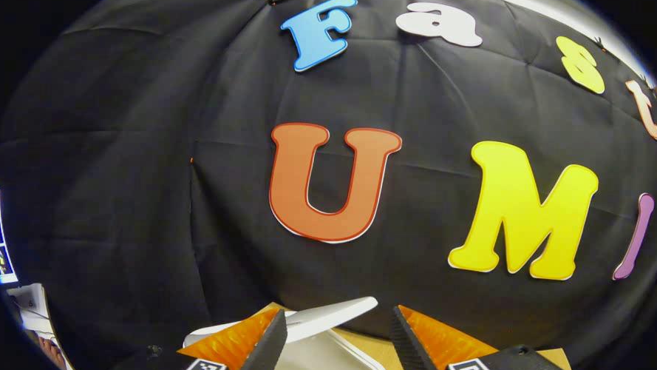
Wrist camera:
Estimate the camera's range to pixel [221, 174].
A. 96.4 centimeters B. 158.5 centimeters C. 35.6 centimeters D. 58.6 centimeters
D
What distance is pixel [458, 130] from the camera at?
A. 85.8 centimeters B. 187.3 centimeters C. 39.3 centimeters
C
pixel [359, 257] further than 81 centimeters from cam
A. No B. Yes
A
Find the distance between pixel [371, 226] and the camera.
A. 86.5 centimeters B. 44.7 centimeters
B
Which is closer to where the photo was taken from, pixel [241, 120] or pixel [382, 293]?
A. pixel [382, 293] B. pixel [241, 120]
A
